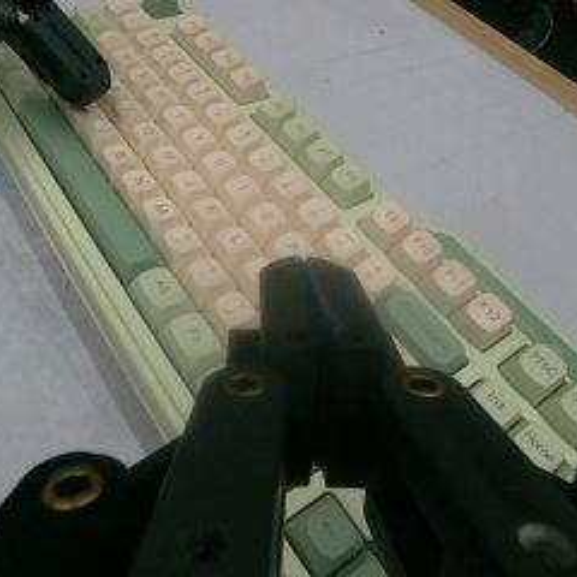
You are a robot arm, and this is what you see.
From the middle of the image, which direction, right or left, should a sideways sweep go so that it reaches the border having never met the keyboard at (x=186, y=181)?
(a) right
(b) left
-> (a)
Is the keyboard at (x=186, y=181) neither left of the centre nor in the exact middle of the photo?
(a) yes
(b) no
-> (b)
